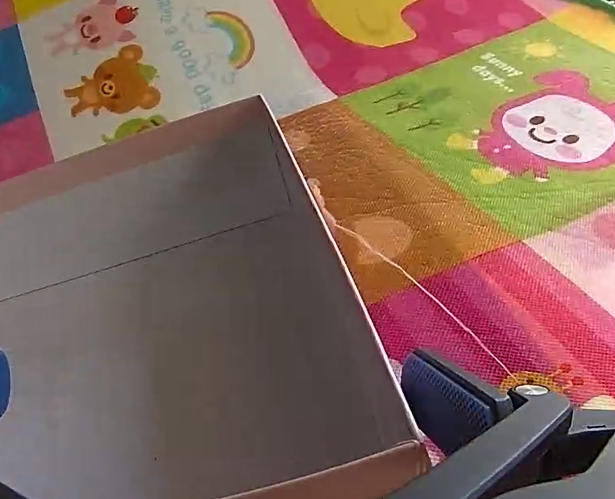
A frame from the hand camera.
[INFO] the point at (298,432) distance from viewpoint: 7.1 in.
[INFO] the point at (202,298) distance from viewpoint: 10.1 in.
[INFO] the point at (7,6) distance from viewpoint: 17.1 in.
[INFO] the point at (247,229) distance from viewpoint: 11.4 in.
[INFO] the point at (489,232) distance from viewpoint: 10.5 in.
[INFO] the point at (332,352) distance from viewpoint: 8.1 in.
